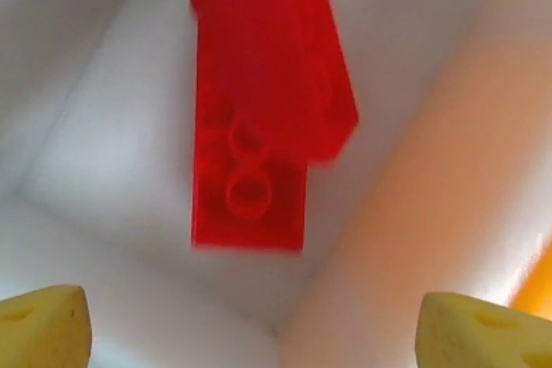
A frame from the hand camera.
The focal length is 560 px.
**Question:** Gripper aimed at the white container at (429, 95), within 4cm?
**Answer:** No.

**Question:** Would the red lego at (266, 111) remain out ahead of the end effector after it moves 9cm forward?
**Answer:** No.

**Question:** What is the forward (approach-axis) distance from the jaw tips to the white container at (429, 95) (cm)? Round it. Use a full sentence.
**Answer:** The white container at (429, 95) lies ahead of the gripper tips, along the gripper axis, by 9cm.

